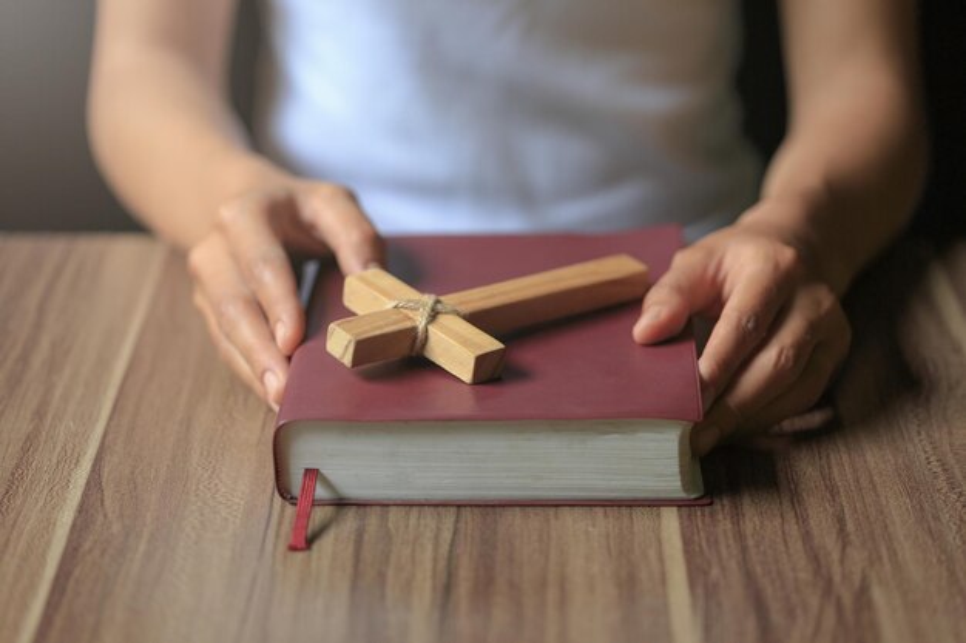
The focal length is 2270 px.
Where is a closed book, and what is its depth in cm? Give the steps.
Position in the image: (513, 418)
Edges: (278, 415), (695, 378)
Apparent span = √((695 - 278)² + (415 - 378)²) = 419 px
True span ≈ 14.3 cm
Distance = focal length · true span / apparent span = 2270 · 14.3 / 419 = 77.5 cm
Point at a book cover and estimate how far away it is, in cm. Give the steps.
Position in the image: (534, 356)
Edges: (293, 363), (689, 335)
Apparent span = √((689 - 293)² + (363 - 335)²) = 397 px
True span ≈ 13.7 cm
Distance = focal length · true span / apparent span = 2270 · 13.7 / 397 = 78.3 cm
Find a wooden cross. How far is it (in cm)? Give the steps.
Position in the image: (471, 313)
Edges: (326, 341), (647, 282)
Apparent span = √((647 - 326)² + (341 - 282)²) = 326 px
True span ≈ 11.6 cm
Distance = focal length · true span / apparent span = 2270 · 11.6 / 326 = 80.8 cm
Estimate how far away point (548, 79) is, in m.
1.015
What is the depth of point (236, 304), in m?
0.846
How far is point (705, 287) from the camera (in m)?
0.834
